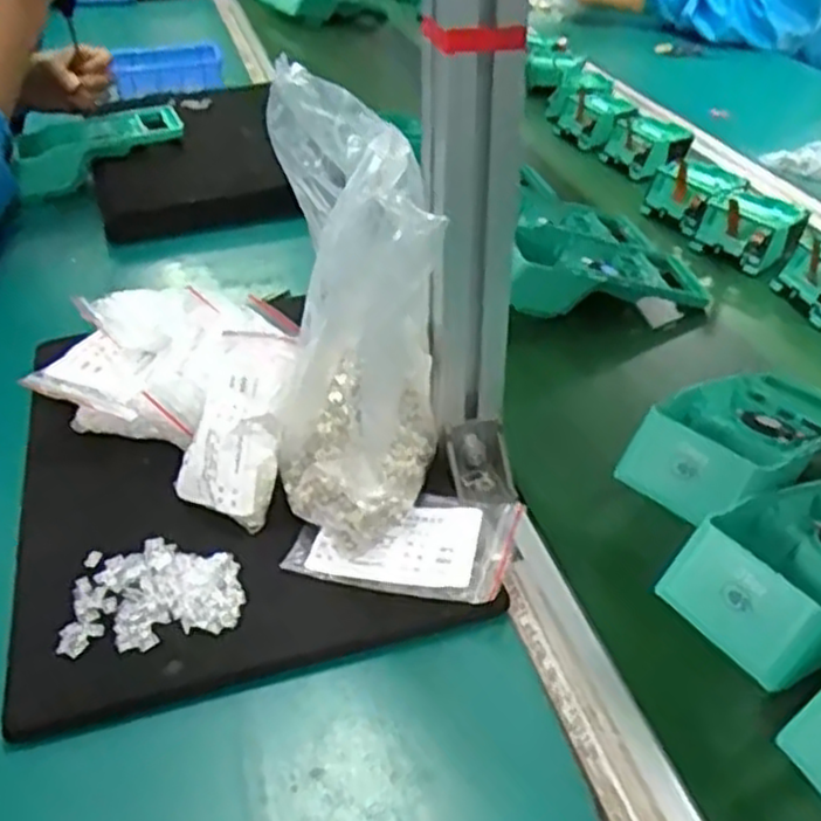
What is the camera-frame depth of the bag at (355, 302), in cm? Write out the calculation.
Edge pixels: (349, 92), (364, 546)
True size parallel to the image plane ≈ 24.6 cm
Apparent size = √((364 − 349)² + (546 − 92)²) = 454 px
Focal length ≈ 870 px
Depth = focal length × true size ÷ apparent size = 870 × 24.6 ÷ 454 = 47.1 cm
